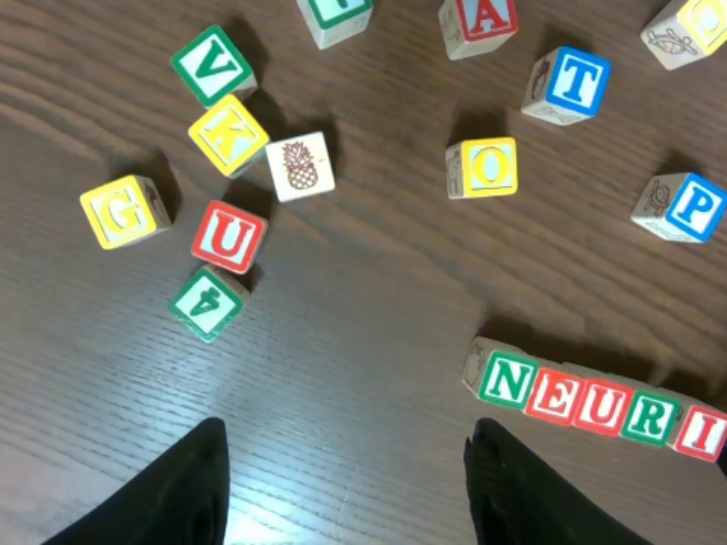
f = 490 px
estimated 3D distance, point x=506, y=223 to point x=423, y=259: 55 mm
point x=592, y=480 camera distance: 327 mm
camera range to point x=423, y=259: 295 mm
